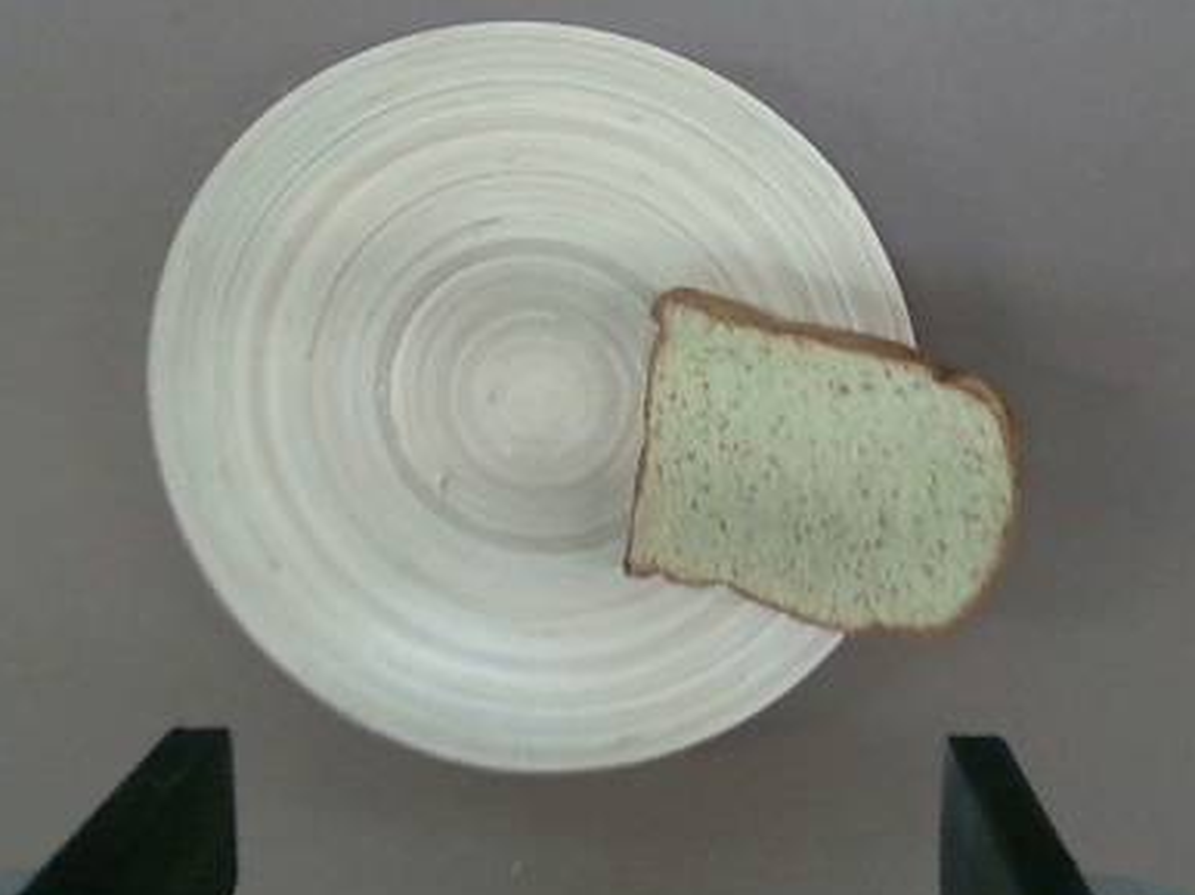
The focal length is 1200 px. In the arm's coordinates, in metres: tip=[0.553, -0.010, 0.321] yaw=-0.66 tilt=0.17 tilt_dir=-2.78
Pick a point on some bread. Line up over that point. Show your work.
Bread: at (828, 475)
Where the gripper would land: (713, 280)
Offset right in the picture ≈ 0.043 m
Offset up in the picture ≈ -0.065 m
Picture right, in the arm's axes = (cos(yaw), sin(yaw)) = (cos(-0.66), sin(-0.66)) = (0.790, -0.613)
Picture up, in the arm's axes = (-sin(yaw), cos(yaw)) = (0.613, 0.790)
Move = offset right × picture right + offset up × picture up = 0.043 × (0.790, -0.613) + (-0.065) × (0.613, 0.790) = (-0.006, -0.078) m
New position = tip + move = (0.553, -0.010) + (-0.006, -0.078) = (0.547, -0.088) m
Distance to move = √((-0.006)² + (-0.078)²) = 0.078 m
Lined up before the move (within 0.02 m)? 0.078 ≥ 0.02, so no
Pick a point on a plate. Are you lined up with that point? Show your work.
Plate: at (416, 274)
Where the gripper would land: (713, 280)
Offset right in the picture ≈ -0.117 m
Offset up in the picture ≈ 0.001 m
Picture right, in the arm's axes = (cos(yaw), sin(yaw)) = (cos(-0.66), sin(-0.66)) = (0.790, -0.613)
Picture up, in the arm's axes = (-sin(yaw), cos(yaw)) = (0.613, 0.790)
Move = offset right × picture right + offset up × picture up = -0.117 × (0.790, -0.613) + 0.001 × (0.613, 0.790) = (-0.092, 0.073) m
New position = tip + move = (0.553, -0.010) + (-0.092, 0.073) = (0.461, 0.063) m
Distance to move = √((-0.092)² + 0.073²) = 0.117 m
Lined up (within 0.02 m)? 0.117 ≥ 0.02, so no
